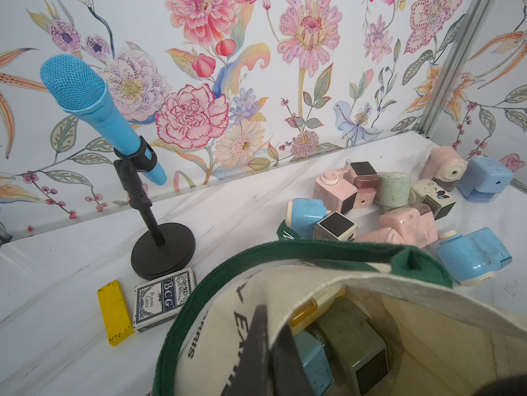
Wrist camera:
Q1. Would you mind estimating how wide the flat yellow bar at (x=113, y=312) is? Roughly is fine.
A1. Roughly 0.04 metres.

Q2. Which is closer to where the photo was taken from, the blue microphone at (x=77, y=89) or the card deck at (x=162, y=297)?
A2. Closer: the blue microphone

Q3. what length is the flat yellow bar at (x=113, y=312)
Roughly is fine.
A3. Roughly 0.09 metres at its longest.

